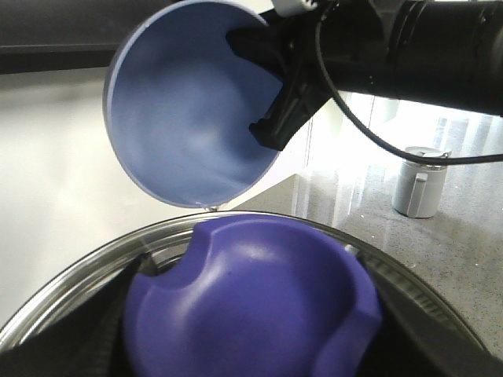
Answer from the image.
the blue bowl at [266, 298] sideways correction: 0.4 centimetres right
